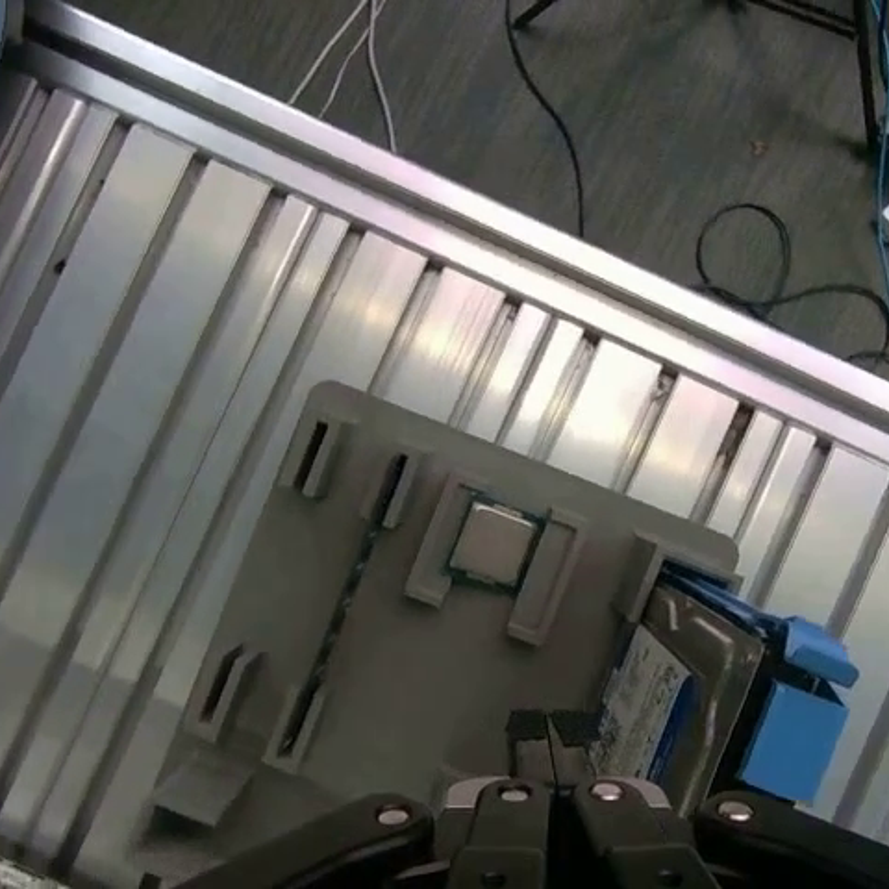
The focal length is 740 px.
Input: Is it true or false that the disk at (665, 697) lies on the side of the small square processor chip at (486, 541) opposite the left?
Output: True.
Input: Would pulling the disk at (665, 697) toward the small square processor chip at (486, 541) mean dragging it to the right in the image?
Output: No.
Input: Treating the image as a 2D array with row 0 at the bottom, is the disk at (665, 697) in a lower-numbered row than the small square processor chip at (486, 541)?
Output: Yes.
